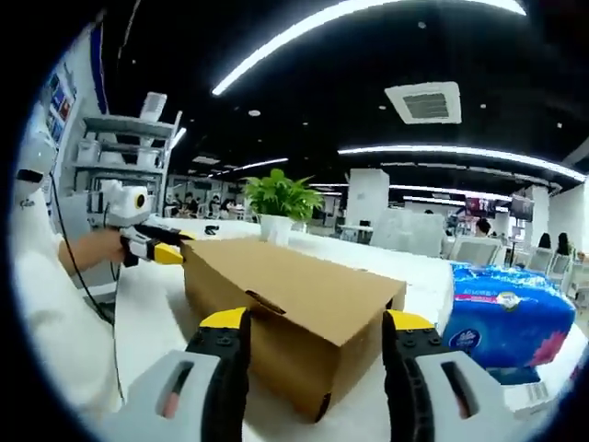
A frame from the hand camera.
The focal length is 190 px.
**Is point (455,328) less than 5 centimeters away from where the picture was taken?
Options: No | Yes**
No

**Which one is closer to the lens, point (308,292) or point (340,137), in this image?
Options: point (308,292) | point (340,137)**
point (308,292)

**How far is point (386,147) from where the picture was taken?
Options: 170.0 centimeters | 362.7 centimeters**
362.7 centimeters

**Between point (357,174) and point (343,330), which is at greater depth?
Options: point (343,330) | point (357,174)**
point (357,174)

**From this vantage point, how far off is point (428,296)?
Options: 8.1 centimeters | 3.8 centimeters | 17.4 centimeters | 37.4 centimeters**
37.4 centimeters

